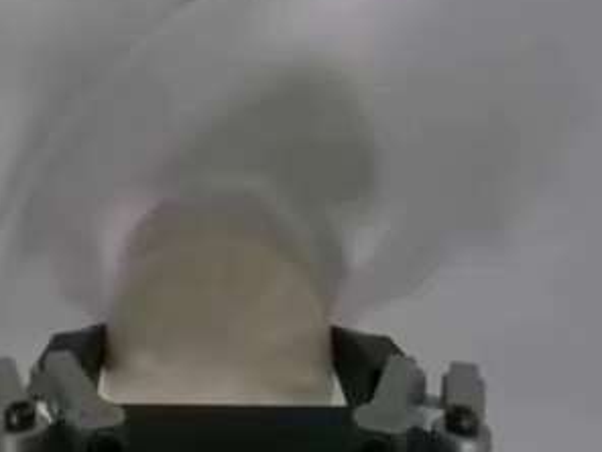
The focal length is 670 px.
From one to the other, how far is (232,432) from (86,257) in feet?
0.306

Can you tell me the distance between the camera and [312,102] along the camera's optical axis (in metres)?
0.235

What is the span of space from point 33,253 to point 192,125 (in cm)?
7.0

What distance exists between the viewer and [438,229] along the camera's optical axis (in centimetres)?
25.1

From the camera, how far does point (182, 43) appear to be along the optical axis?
215mm

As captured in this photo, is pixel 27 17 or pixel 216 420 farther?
pixel 27 17

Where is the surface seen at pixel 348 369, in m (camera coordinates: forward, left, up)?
(0.222, -0.014, -0.045)

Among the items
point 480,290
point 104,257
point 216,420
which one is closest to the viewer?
point 216,420

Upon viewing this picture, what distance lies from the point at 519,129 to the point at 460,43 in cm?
3.7

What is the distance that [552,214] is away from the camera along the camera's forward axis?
0.256m

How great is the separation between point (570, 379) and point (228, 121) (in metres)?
0.155

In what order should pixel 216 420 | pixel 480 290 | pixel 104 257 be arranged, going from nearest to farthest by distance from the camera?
pixel 216 420
pixel 104 257
pixel 480 290

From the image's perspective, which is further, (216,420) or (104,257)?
(104,257)

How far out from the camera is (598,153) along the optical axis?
0.255 metres

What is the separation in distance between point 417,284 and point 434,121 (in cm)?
5.8

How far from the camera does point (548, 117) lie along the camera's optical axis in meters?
0.250

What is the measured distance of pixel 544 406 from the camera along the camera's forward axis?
0.860 feet

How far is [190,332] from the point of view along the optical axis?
0.225 m

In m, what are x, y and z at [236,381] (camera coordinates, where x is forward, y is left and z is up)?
(0.224, 0.022, -0.051)

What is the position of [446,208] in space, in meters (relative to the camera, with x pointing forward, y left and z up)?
(0.250, -0.050, 0.007)

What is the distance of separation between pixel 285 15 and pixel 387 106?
0.159ft

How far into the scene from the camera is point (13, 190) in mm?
234
